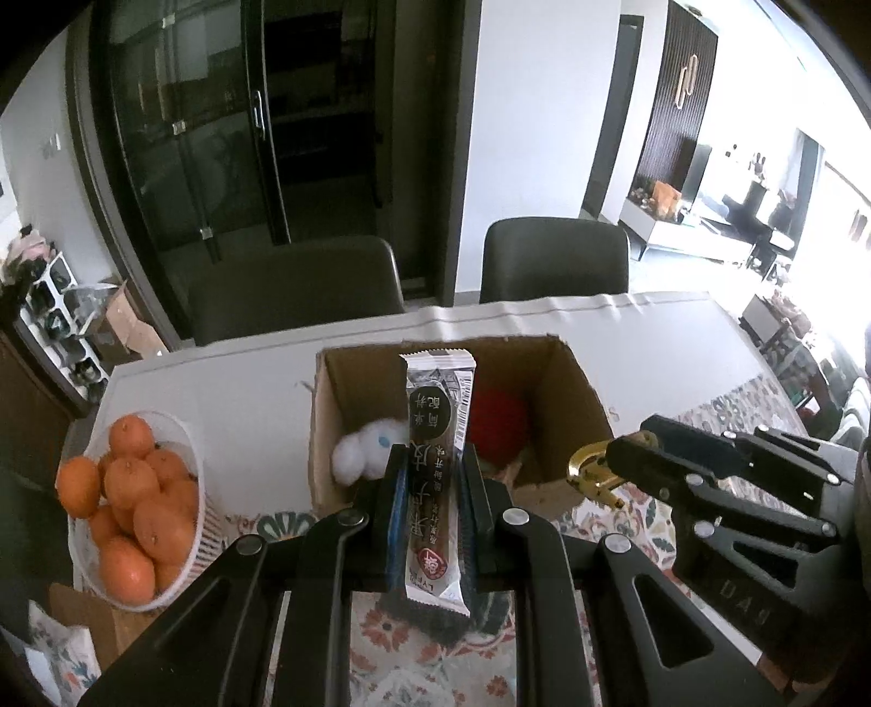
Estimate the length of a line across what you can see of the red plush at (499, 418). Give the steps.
True size ~ 8.1 cm
Opposite edges: (494, 465), (503, 391)
Size in pixels = sqrt((503 - 494)**2 + (465 - 391)**2) = 75 px
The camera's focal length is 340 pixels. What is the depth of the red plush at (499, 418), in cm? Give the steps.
Distance = focal length * true size / size in pixels = 340 * 8.1 / 75 = 36.7 cm
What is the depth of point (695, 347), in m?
0.546
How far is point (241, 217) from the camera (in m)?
1.142
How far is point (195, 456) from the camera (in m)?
0.289
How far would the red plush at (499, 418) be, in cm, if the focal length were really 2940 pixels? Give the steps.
Distance = focal length * true size / size in pixels = 2940 * 8.1 / 75 = 317.5 cm
